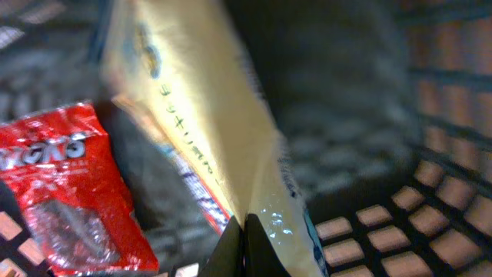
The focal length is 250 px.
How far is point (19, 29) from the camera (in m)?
0.19
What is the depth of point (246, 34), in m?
0.17
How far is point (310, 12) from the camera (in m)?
0.16
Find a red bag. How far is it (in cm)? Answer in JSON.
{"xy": [60, 174], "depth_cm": 19.5}
